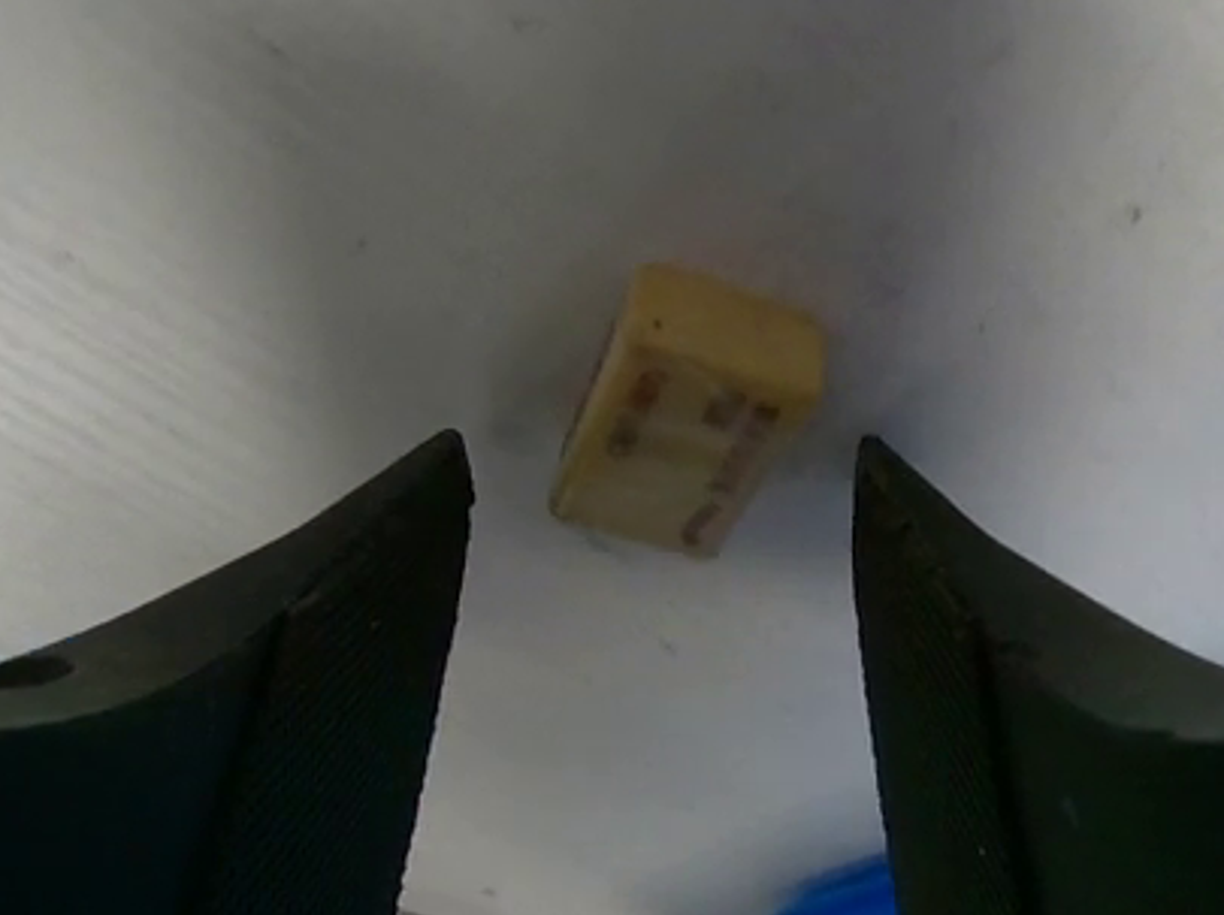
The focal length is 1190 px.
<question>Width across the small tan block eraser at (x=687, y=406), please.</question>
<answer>22 mm</answer>
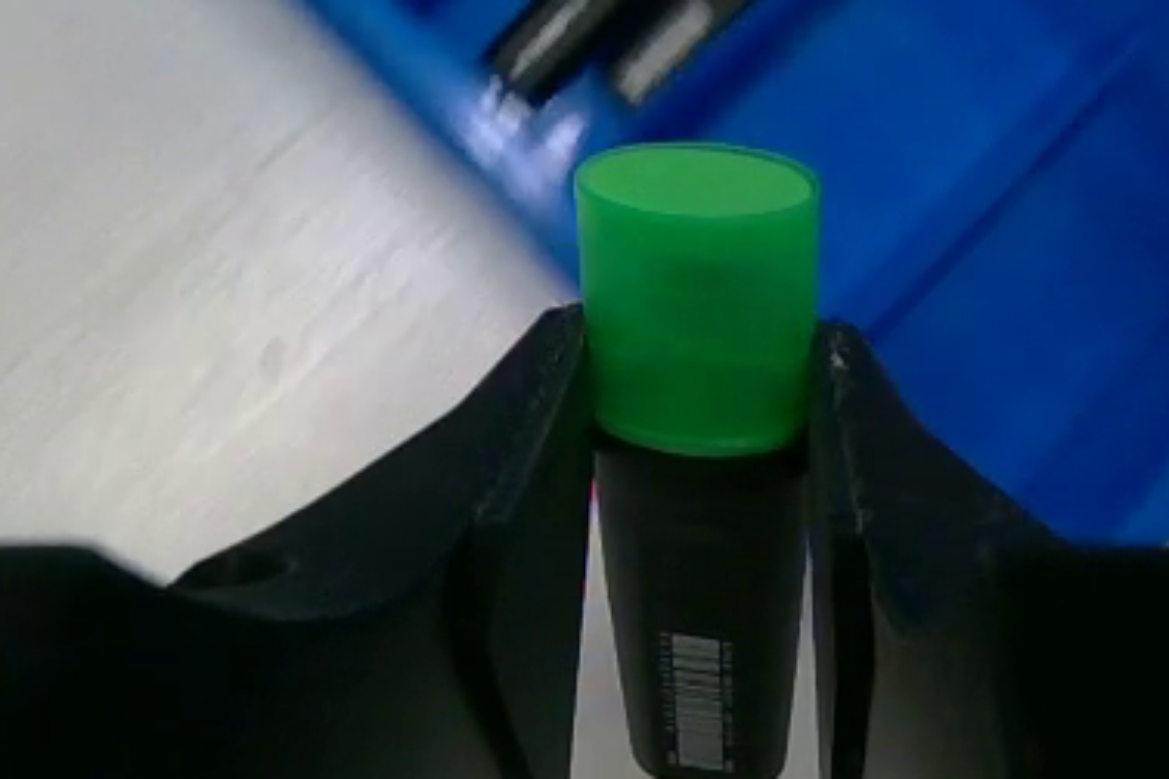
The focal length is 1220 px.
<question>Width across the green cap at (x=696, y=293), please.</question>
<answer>26 mm</answer>
